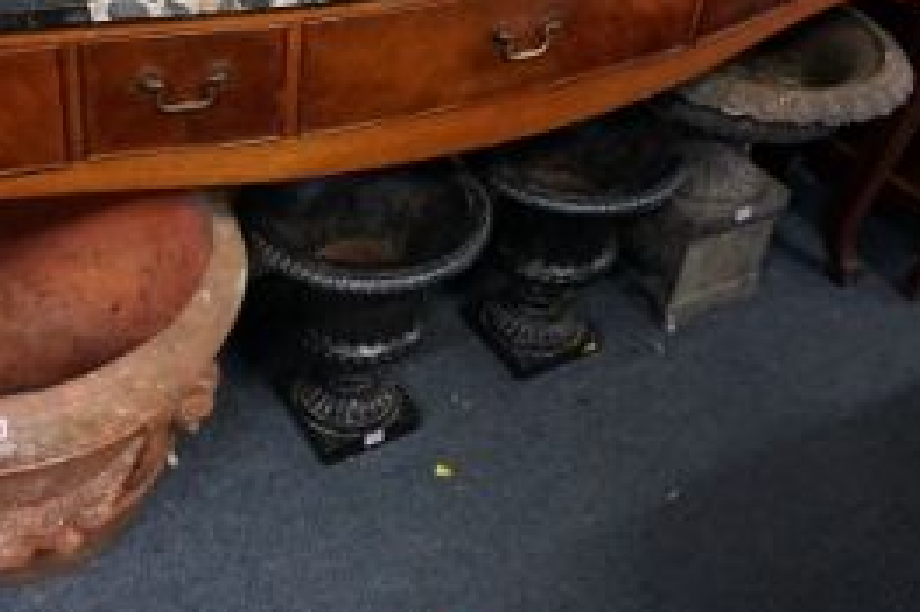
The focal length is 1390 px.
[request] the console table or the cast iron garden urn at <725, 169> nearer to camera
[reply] The console table.
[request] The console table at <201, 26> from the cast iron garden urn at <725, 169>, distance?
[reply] 119 cm.
